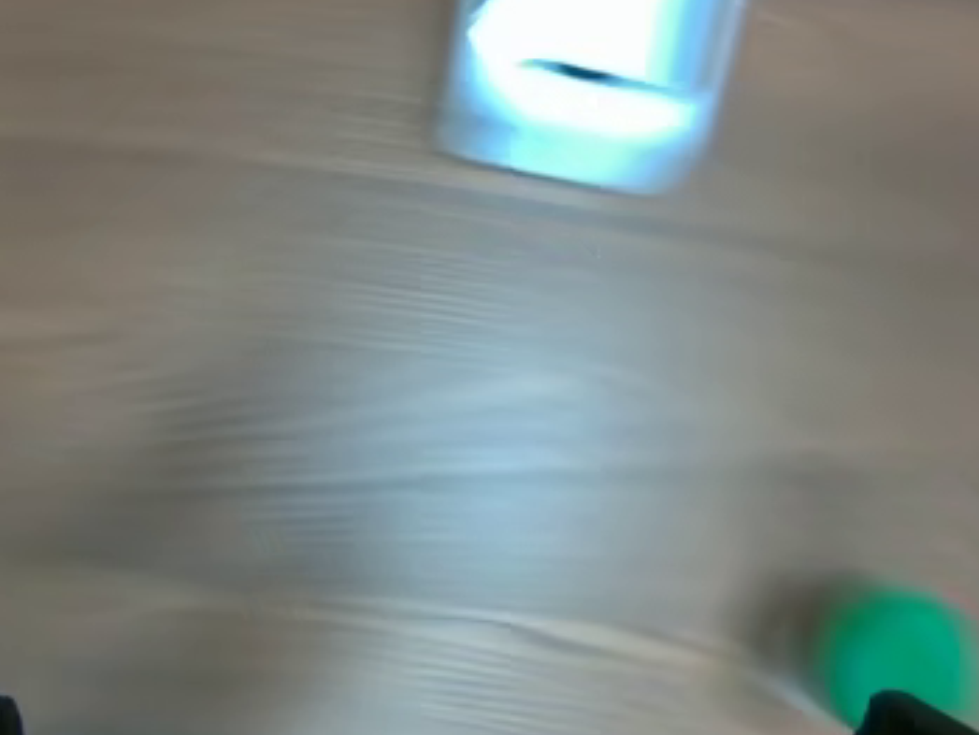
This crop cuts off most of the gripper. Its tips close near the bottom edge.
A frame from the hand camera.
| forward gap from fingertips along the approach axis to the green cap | 23 cm |
